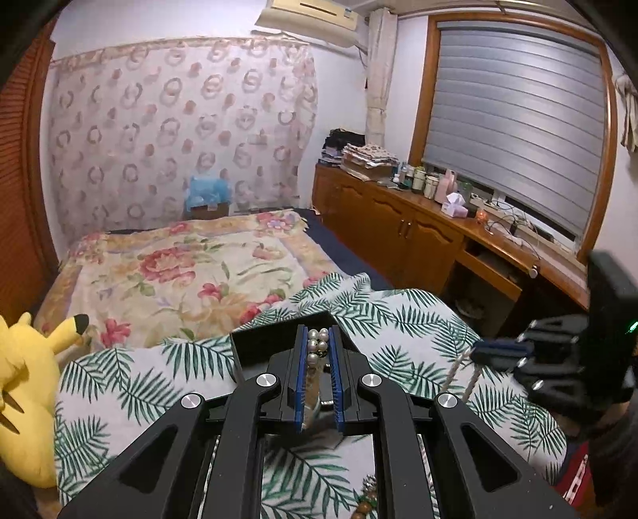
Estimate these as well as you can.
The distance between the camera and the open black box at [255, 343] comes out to 11 inches.
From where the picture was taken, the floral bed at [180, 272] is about 34 inches away.
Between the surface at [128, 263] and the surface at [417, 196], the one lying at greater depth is the surface at [417, 196].
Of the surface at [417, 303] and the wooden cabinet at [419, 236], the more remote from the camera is the wooden cabinet at [419, 236].
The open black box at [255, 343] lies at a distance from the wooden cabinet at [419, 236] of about 51 inches.
